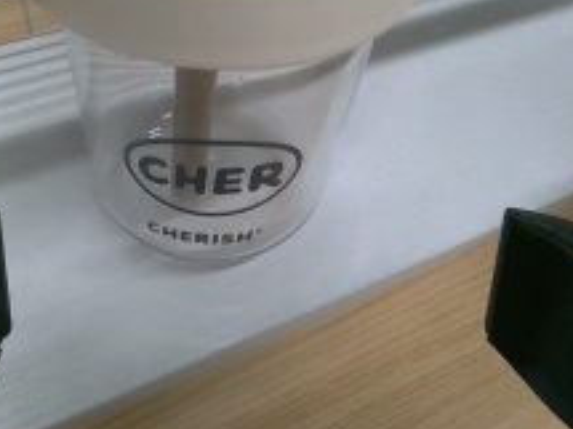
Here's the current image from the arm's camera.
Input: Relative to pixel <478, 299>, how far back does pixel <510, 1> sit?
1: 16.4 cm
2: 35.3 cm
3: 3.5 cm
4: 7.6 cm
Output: 4
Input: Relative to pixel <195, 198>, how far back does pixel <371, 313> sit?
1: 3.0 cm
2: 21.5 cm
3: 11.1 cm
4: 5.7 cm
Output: 4
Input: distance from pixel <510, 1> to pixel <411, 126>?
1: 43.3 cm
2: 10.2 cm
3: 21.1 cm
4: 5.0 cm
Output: 2
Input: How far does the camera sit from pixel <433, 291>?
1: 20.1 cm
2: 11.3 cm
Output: 1
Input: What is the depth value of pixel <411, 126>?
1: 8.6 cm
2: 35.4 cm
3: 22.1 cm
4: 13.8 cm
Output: 3
